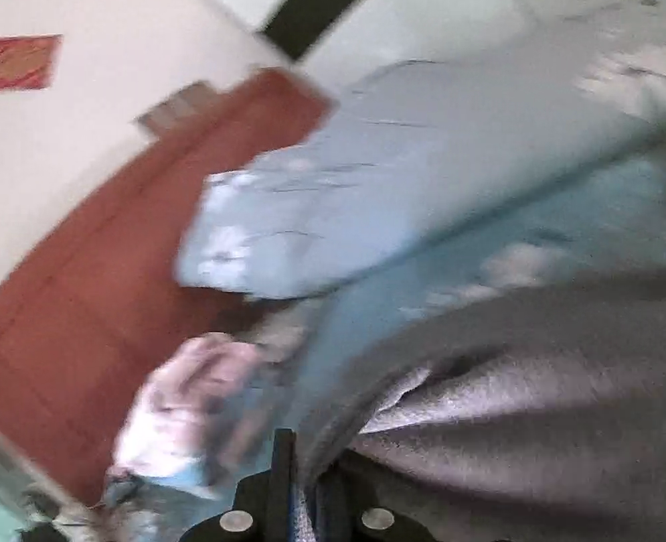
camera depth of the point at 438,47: 156.1 cm
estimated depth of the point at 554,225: 42.5 cm
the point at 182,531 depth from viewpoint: 48.2 cm
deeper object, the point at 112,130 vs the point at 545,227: the point at 112,130
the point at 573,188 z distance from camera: 43.9 cm
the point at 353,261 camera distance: 76.4 cm
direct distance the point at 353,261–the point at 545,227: 39.1 cm
